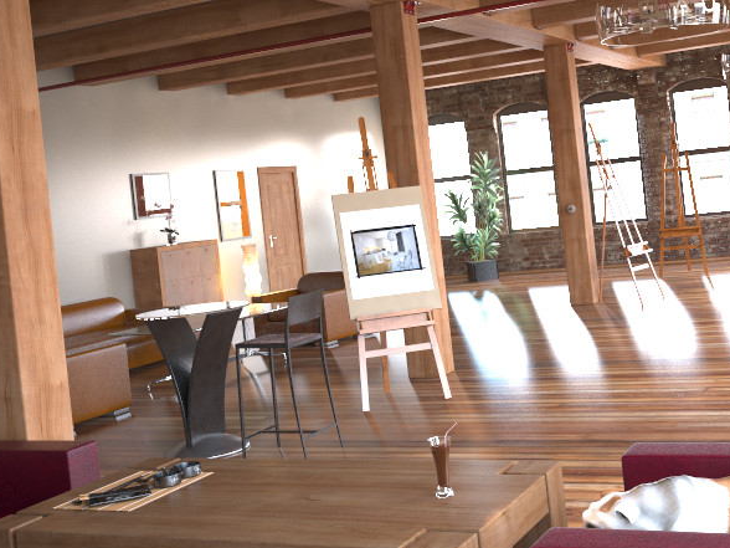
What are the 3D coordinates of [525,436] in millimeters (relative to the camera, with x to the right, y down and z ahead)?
(959, 963, 6595)

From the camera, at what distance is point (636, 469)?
3.53m

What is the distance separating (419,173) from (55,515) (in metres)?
5.51

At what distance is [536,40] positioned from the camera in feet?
39.8

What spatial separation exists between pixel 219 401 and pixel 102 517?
11.8 feet

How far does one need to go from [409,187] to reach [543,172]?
10.2 meters

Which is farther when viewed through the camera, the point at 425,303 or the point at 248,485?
the point at 425,303

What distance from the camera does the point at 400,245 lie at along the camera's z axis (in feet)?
27.0

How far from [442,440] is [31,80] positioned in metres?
2.88

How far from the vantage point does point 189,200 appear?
1412cm

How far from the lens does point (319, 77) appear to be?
1426 cm

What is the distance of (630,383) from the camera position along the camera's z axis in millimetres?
7847

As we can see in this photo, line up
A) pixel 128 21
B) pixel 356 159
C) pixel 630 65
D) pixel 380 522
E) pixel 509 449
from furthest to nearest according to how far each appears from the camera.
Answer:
pixel 356 159, pixel 630 65, pixel 128 21, pixel 509 449, pixel 380 522

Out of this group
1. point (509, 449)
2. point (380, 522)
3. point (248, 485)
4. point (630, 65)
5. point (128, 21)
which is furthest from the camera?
point (630, 65)

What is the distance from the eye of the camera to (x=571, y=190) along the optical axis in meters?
12.8

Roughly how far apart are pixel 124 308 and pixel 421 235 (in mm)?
5258

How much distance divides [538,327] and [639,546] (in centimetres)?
877

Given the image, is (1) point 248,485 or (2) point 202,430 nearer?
(1) point 248,485

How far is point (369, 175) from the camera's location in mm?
8334

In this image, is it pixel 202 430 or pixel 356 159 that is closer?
pixel 202 430

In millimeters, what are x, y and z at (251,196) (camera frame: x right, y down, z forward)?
(-1575, -1076, 15351)

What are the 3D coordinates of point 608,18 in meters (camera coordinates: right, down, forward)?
(1.45, -1.52, 6.39)

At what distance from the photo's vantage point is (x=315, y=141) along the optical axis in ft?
55.7
